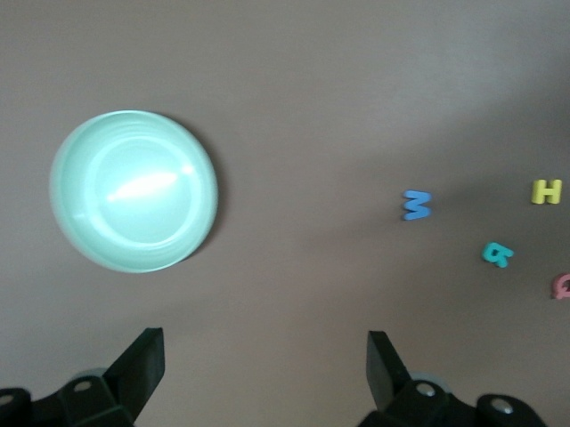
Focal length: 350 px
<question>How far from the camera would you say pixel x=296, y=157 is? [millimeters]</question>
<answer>442 millimeters</answer>
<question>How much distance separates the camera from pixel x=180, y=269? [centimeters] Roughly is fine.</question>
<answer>46 centimeters</answer>
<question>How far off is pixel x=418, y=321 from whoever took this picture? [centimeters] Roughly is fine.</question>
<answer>48 centimeters</answer>
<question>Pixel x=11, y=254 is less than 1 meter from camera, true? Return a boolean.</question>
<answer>true</answer>
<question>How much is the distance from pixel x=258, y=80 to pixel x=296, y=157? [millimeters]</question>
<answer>106 millimeters</answer>
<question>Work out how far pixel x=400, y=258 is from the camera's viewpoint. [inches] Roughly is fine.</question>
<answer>18 inches</answer>
